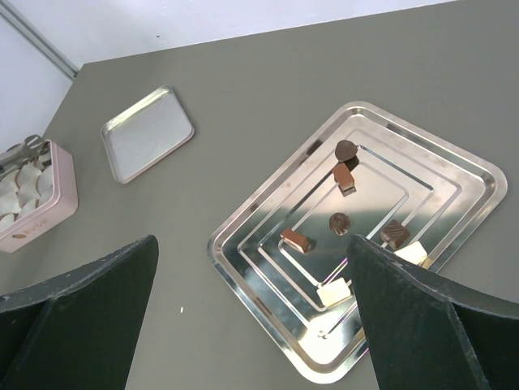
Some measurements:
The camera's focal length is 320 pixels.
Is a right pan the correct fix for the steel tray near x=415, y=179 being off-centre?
yes

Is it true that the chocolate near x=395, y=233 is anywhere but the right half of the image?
no

